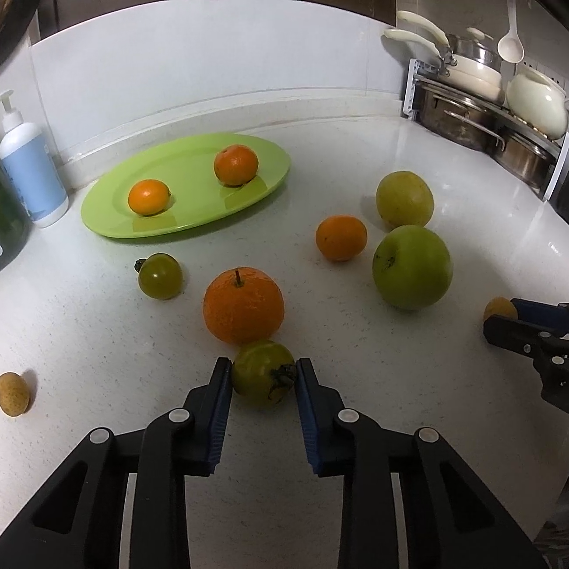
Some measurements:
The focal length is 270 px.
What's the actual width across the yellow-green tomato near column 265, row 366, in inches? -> 1.0 in
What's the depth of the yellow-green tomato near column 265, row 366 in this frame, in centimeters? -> 10.5 cm
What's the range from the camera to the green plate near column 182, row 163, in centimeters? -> 28.7 cm
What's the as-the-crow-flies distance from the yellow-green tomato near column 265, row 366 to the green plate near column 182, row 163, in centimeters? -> 28.2 cm
